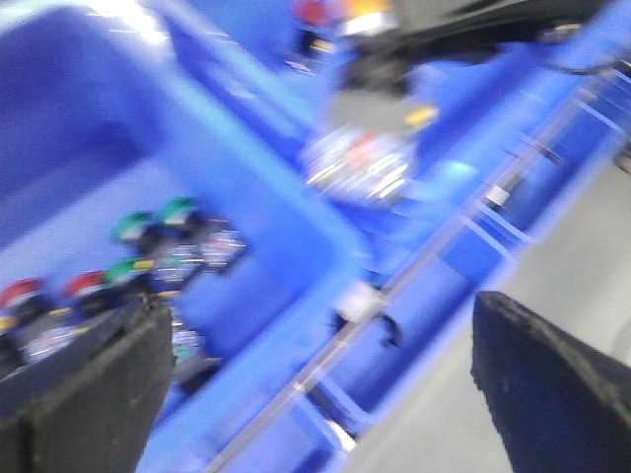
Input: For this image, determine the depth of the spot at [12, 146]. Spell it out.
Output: Forty-three centimetres
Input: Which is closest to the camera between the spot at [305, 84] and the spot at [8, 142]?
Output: The spot at [8, 142]
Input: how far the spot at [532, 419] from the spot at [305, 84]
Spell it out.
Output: Fifty-three centimetres
